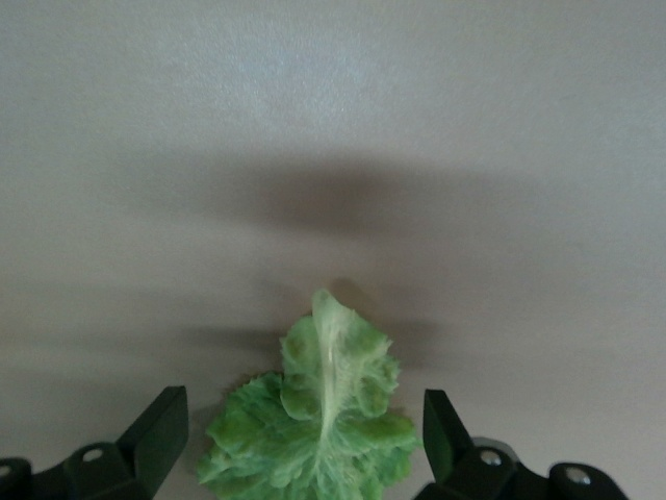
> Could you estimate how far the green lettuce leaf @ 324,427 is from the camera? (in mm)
203mm
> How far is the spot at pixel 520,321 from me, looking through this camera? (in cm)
21.2cm
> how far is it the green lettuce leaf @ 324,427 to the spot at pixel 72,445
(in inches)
5.8in
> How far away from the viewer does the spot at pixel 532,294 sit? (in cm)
20.8cm
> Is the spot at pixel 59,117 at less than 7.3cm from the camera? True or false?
False
